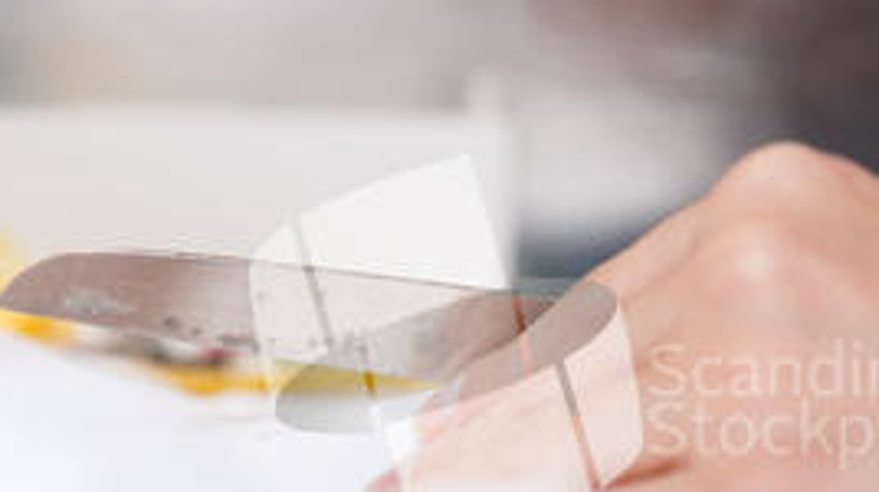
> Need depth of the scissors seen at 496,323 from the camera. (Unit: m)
0.211 metres
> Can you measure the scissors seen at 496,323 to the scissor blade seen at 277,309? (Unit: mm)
31 millimetres
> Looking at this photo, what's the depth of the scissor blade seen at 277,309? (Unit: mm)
205 millimetres
